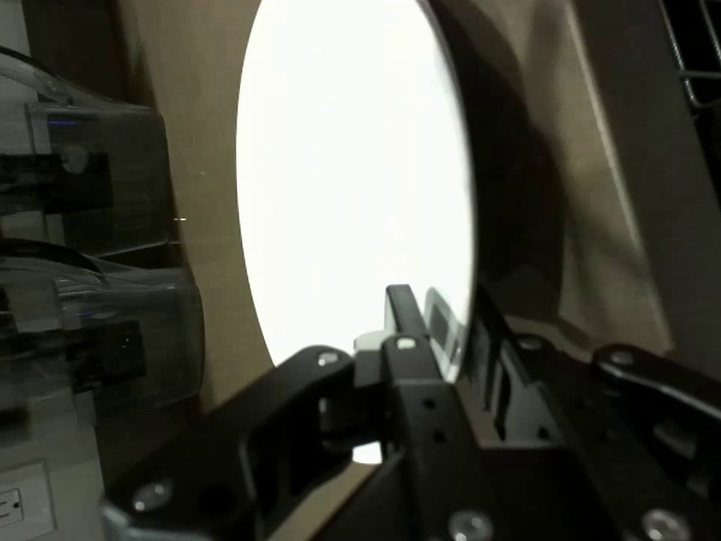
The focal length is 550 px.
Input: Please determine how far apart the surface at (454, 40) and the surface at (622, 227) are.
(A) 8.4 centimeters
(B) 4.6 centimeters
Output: (A)
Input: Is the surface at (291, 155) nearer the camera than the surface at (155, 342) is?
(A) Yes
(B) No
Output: (A)
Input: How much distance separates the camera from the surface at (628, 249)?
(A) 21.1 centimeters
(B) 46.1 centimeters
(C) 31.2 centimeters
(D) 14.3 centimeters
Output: (D)
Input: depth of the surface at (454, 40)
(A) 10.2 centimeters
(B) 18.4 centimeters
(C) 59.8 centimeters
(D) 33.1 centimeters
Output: (B)
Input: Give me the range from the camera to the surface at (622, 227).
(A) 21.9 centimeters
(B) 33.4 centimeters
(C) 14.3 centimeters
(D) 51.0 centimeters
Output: (C)
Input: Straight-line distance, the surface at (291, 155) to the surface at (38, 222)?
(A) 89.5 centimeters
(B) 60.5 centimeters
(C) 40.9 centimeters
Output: (C)
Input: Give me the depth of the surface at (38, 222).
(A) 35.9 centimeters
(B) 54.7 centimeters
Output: (B)
